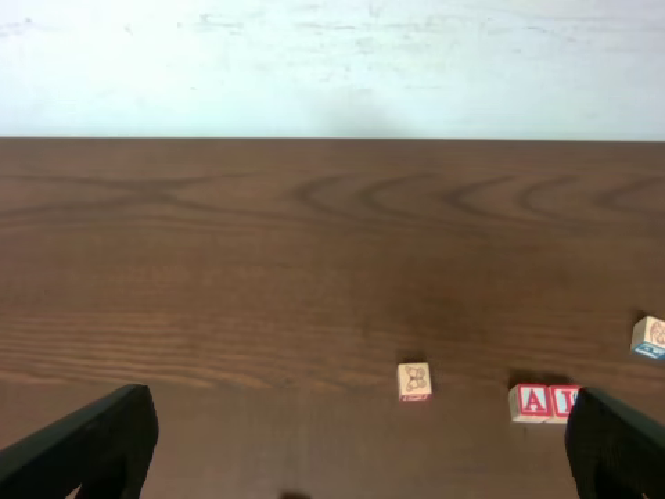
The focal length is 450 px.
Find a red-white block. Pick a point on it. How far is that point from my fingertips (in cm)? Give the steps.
Where the fingertips would meet: at (354, 408), depth ≈ 9.5 cm
Red-white block: at (528, 395), depth ≈ 43.0 cm
Forward = object depth - fingertip depth = 43.0 - 9.5 = 33.5 cm
Right of the fingertips ≈ 16.4 cm
Down from the fingertips ≈ 10.7 cm
Straight-line distance = √(forward² + right² + down²) = √(33.5² + 16.4² + 10.7²) = 38.8 cm
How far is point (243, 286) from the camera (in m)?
0.528
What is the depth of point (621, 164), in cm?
61.2
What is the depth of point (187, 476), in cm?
42.7
